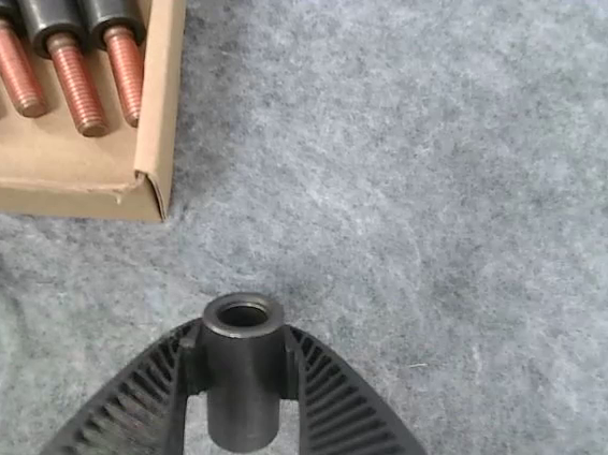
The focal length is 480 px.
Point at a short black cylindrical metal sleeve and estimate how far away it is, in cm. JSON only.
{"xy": [241, 335], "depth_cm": 11.1}
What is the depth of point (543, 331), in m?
0.158
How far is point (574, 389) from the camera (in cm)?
15.4
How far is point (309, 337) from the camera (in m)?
0.122
